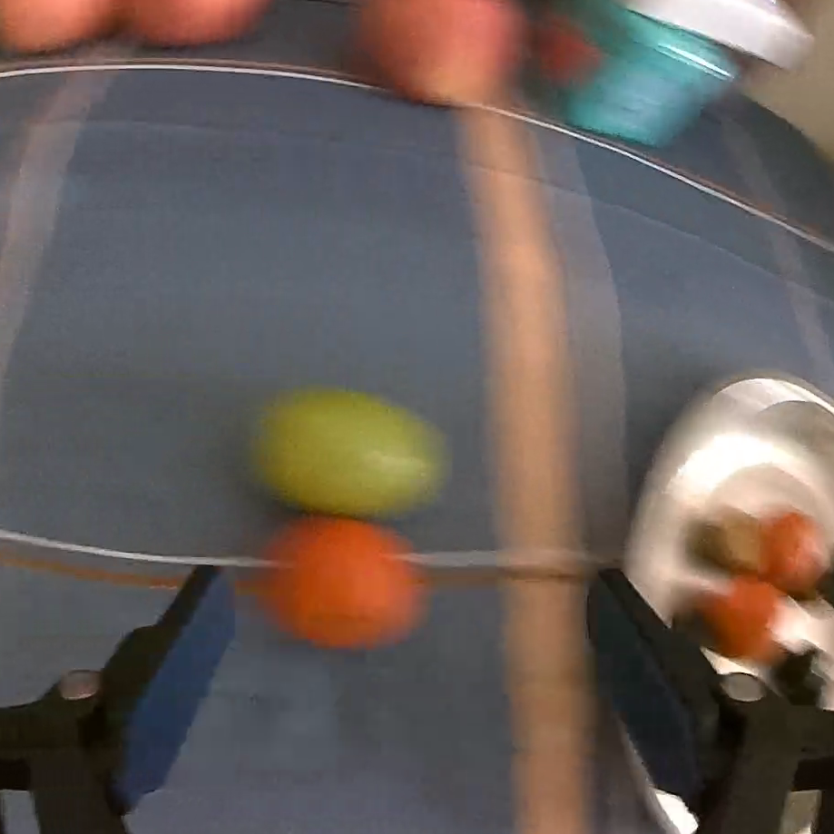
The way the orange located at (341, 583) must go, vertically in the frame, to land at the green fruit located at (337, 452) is up.
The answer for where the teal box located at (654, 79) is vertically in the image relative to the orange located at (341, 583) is up.
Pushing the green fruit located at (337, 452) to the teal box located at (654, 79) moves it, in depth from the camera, farther
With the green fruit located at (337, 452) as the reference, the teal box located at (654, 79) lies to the right in the picture.
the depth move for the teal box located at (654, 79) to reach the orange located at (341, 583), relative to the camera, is closer
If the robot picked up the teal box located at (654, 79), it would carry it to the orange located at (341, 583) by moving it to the left in the frame.
